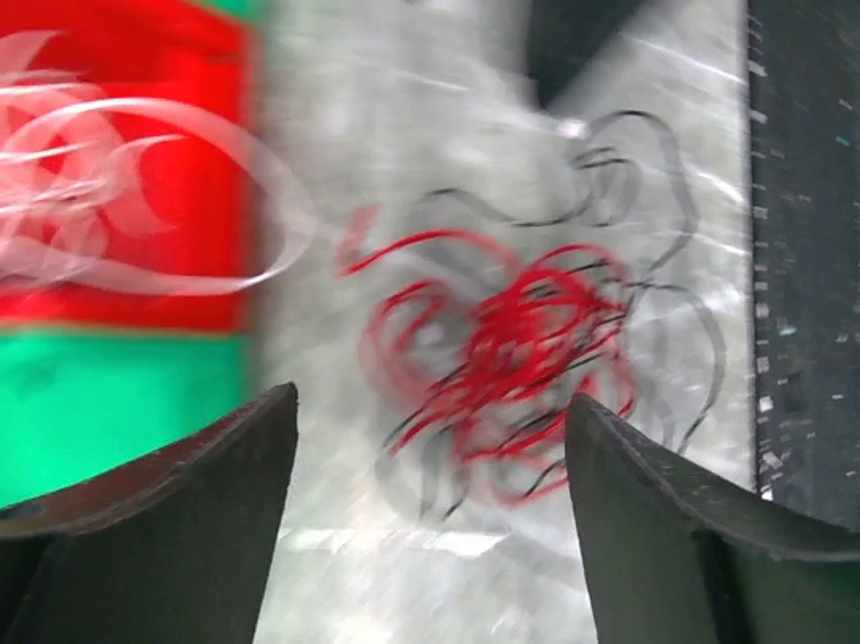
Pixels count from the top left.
Operator: Camera view: the adjoining green tray at [49, 410] left or right of the gripper?
Robot: Left
Operator: How far ahead of the fingertips, along the approach axis, is the adjoining green tray at [49, 410], in inches?
Robot: 2.2 inches
